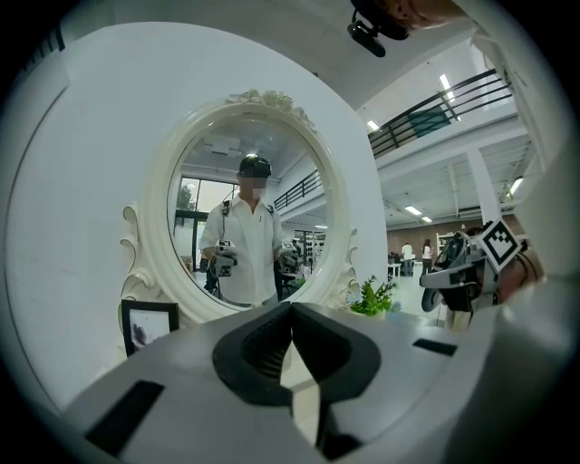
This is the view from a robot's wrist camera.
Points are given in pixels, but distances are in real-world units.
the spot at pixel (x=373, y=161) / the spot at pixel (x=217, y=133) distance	86cm
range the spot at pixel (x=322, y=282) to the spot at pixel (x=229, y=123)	54cm
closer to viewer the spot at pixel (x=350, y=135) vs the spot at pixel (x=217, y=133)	The spot at pixel (x=217, y=133)
